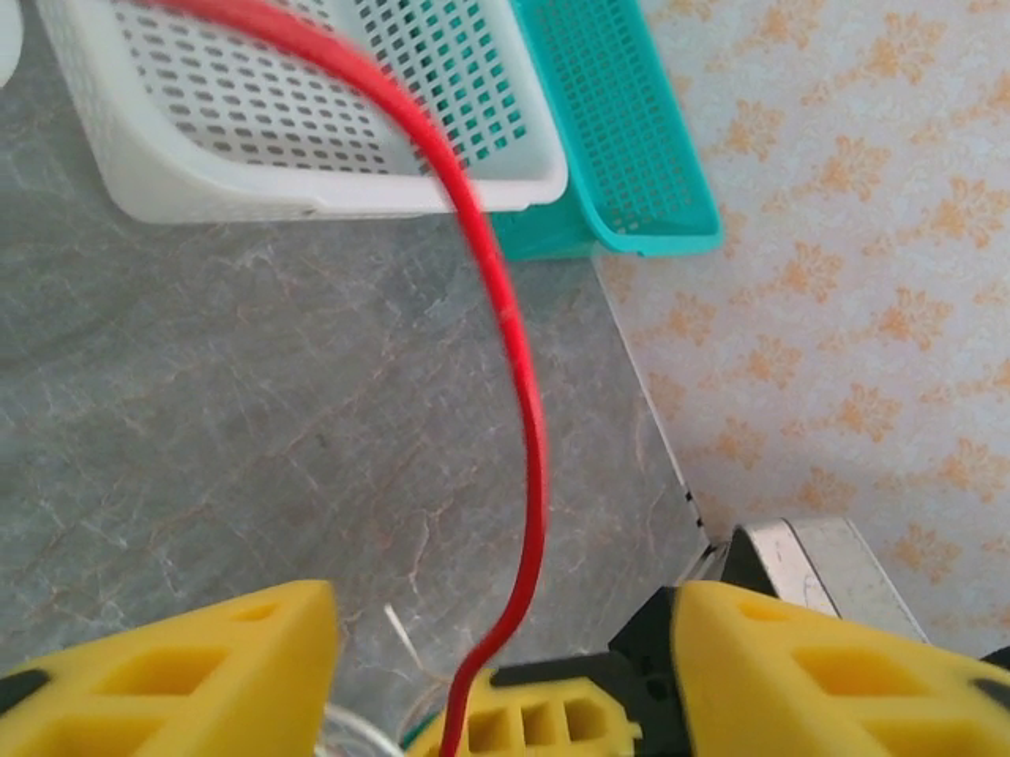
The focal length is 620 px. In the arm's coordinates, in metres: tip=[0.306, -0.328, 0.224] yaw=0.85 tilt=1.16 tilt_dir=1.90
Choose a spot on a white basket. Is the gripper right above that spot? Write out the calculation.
White basket: pixel (209, 126)
Where the gripper would land: (65, 656)
Offset right in the image ≈ -0.007 m (measured parallel to the ground, though from here the point appears right of the landing spot)
Offset up in the image ≈ 0.251 m
Image right, in the arm's axes = (cos(yaw), sin(yaw)) = (cos(0.85), sin(0.85)) = (0.660, 0.751)
Image up, in the arm's axes = (-sin(yaw), cos(yaw)) = (-0.751, 0.660)
Move = offset right · image right + offset up · image up = -0.007 · (0.660, 0.751) + 0.251 · (-0.751, 0.660) = (-0.193, 0.160) m
Goal = tip + move = (0.306, -0.328) + (-0.193, 0.160) = (0.113, -0.168) m
Length of the move = √((-0.193)² + 0.160²) = 0.251 m
Lined up (within 0.02 m)? 0.251 ≥ 0.02, so no
